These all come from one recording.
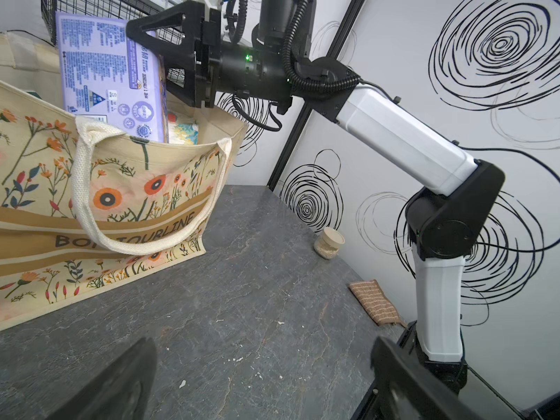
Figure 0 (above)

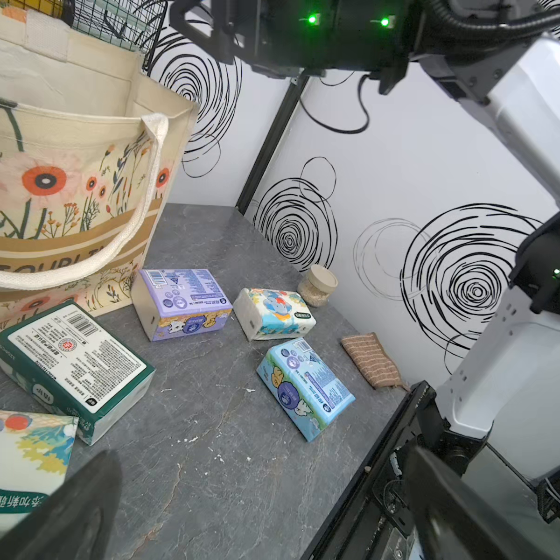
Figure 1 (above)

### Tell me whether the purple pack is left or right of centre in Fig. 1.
left

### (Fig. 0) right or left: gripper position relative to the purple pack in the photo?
right

